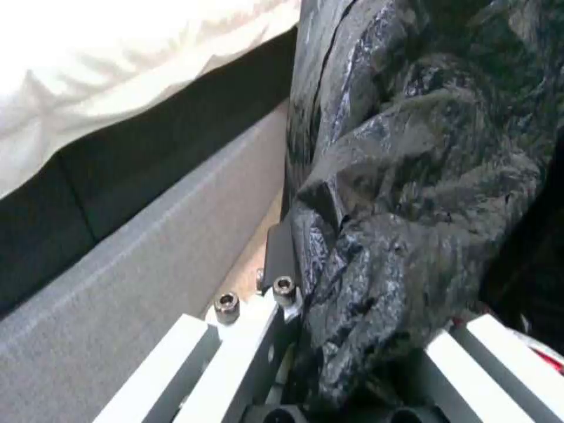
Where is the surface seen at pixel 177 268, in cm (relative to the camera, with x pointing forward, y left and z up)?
(47.5, 17.6, -6.7)

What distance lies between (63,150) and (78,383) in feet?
0.73

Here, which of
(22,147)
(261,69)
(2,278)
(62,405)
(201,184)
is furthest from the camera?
(261,69)

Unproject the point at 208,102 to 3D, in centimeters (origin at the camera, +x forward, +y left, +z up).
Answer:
(51.7, 13.5, 15.2)

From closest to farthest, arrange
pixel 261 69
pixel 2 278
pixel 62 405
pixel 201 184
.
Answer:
pixel 2 278 < pixel 62 405 < pixel 201 184 < pixel 261 69

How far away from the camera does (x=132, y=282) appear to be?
410mm

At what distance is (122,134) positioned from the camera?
39.7 centimetres

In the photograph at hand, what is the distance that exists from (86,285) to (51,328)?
0.159ft

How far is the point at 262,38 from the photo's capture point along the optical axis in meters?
0.55

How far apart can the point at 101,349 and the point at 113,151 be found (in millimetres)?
202

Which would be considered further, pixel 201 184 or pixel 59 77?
pixel 201 184

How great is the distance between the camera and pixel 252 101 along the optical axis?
2.075 ft

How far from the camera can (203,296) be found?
1.761 feet

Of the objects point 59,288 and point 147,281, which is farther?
point 147,281

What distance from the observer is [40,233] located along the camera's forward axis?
1.103 ft

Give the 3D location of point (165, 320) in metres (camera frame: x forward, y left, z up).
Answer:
(0.464, 0.192, -0.129)

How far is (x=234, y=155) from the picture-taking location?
584mm

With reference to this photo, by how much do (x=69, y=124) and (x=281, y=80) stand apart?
1.656 ft

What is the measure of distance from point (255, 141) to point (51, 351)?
45.2 cm

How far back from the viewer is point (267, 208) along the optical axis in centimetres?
73.2

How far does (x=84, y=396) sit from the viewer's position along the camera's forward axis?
37.5 cm

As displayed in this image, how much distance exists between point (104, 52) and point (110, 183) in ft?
0.46
